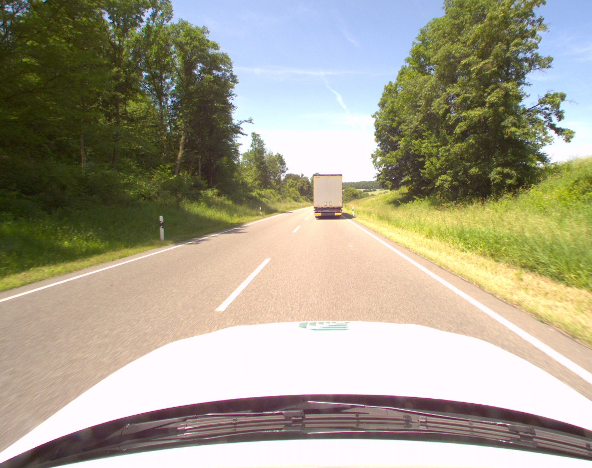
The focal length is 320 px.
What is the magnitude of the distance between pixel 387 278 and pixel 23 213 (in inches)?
610

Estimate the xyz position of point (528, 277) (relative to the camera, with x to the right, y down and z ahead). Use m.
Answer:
(4.76, 0.87, 6.27)

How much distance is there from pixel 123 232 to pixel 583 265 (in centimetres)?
1776

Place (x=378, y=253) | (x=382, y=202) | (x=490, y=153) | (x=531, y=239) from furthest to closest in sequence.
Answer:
(x=382, y=202)
(x=490, y=153)
(x=378, y=253)
(x=531, y=239)

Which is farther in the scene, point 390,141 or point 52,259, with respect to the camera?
point 390,141

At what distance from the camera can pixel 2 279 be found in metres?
8.09

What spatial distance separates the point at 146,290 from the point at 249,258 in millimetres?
3409

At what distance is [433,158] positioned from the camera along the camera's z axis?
21.0 m

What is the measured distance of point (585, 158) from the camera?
18.0 meters

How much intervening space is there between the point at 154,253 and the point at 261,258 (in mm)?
3724

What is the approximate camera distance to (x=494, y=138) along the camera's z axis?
57.4 ft

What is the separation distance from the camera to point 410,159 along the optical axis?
31.9 meters

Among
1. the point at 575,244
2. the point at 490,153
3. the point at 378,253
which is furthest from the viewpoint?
the point at 490,153

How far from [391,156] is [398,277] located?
27237mm

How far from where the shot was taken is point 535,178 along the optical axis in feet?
55.2

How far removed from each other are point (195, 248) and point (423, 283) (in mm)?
8017

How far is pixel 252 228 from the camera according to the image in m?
19.8

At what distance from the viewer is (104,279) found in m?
6.96

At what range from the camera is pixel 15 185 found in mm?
17594

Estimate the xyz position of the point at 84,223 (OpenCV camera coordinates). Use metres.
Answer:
(-9.45, -0.54, 15.18)

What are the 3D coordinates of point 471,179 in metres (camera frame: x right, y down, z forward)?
(11.17, -3.37, 19.09)

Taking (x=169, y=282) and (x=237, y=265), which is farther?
(x=237, y=265)

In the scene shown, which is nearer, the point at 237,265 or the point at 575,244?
the point at 575,244
